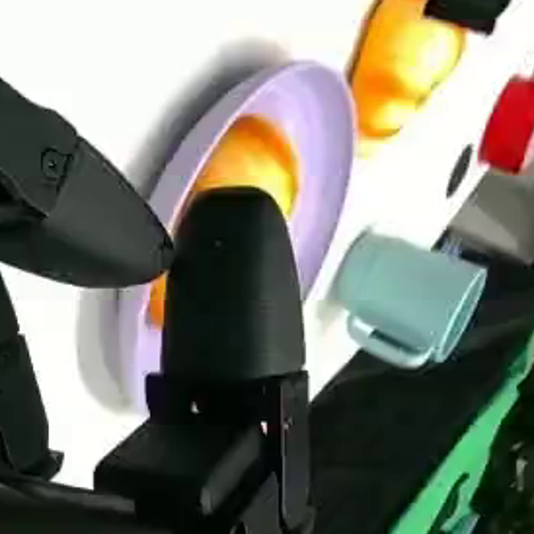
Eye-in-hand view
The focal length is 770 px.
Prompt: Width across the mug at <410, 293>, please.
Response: 5 in or so.

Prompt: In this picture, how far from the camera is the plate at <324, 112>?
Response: 16 in, roughly.

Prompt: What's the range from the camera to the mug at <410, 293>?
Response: Somewhere near 22 in.

